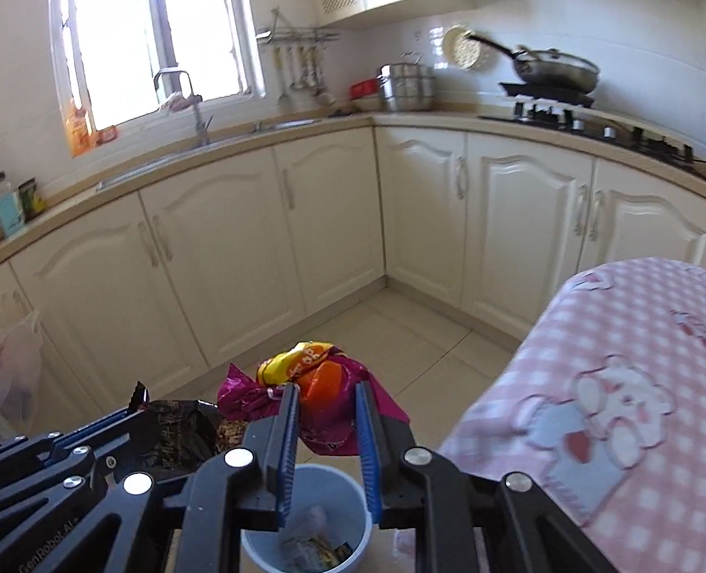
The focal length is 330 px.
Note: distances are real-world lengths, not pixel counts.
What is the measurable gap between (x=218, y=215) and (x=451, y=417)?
3.033 ft

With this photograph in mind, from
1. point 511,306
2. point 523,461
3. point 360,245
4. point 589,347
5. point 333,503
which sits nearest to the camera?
point 523,461

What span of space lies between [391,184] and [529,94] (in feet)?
2.081

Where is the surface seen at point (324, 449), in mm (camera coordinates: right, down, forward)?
(-11, 67, 126)

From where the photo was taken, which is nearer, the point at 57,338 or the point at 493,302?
the point at 57,338

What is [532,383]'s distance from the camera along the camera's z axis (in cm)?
17.8

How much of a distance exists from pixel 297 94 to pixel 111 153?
0.944 meters

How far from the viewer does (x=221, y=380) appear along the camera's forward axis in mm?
1129

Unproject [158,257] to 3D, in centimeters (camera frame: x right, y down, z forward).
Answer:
(-54.7, -9.0, 82.9)

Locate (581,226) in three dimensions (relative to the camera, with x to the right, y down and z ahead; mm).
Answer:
(621, -172, 742)

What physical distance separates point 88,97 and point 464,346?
1.858 metres

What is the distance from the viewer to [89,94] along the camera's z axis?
3.003ft

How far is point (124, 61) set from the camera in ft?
3.226

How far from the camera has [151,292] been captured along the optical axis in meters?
0.849

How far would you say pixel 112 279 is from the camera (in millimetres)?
751

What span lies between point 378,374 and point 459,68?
1.405 meters

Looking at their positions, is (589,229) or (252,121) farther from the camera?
(252,121)

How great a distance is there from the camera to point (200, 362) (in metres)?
1.041

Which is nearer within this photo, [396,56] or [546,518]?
[546,518]

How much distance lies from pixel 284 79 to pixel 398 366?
4.708 ft

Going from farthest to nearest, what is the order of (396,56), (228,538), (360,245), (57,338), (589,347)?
(396,56)
(360,245)
(57,338)
(589,347)
(228,538)

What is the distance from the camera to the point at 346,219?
1.252m

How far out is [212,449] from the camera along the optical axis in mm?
145
